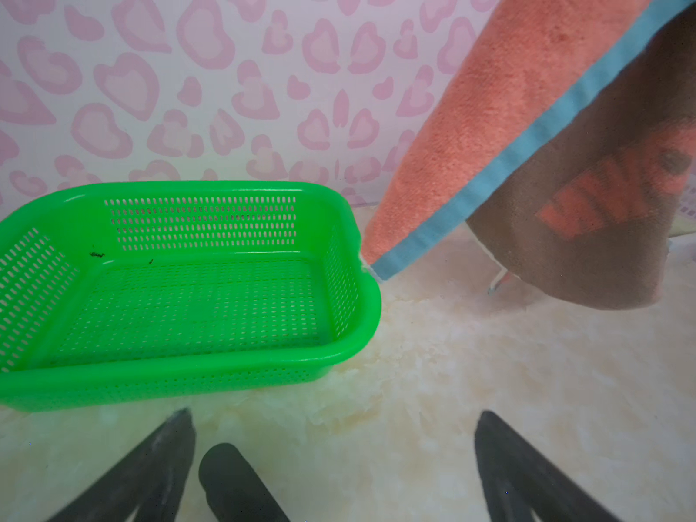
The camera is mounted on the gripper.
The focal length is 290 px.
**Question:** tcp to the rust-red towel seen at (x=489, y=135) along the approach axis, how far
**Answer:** 9.0cm

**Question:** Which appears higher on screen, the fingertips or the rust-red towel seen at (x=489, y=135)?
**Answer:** the rust-red towel seen at (x=489, y=135)

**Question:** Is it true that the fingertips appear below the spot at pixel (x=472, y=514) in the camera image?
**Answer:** no

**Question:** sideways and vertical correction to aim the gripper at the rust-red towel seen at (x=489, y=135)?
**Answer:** right by 7.9cm and up by 7.5cm

